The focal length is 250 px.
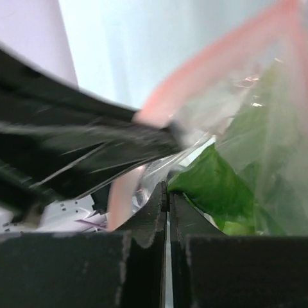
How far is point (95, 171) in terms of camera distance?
157 mm

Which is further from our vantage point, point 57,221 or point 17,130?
point 57,221

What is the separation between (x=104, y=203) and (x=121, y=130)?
18.72 inches

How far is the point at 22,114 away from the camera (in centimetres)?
11.4

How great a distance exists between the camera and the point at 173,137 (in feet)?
0.44

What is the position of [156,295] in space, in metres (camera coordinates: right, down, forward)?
(0.000, 0.038, 0.066)

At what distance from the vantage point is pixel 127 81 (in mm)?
569

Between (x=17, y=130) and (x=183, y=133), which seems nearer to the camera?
(x=17, y=130)

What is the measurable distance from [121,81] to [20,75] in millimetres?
493

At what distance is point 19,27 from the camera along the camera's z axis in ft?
2.42

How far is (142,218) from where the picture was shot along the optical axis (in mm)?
88

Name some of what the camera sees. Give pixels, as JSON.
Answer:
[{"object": "bag", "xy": [277, 138]}]

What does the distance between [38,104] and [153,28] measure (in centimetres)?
39.2

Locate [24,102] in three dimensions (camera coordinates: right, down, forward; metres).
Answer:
(-0.058, -0.023, 0.115)

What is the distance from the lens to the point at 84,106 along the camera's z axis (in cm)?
12.4

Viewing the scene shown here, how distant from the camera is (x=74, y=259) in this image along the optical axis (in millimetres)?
31

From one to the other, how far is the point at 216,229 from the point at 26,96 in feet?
0.33

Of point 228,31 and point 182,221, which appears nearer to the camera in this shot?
point 182,221
